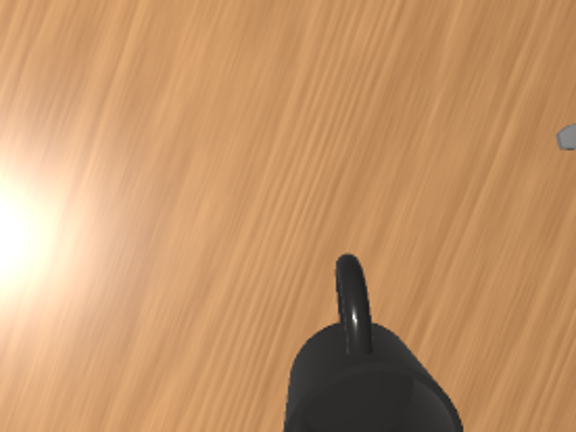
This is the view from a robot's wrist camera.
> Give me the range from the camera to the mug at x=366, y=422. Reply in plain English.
Close to 26.6 centimetres.
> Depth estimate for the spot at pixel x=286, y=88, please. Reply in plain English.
Approximately 27.6 centimetres.
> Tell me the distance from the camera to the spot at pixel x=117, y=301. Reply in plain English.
Roughly 27.7 centimetres.
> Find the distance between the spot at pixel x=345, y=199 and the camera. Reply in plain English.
Close to 27.4 centimetres.
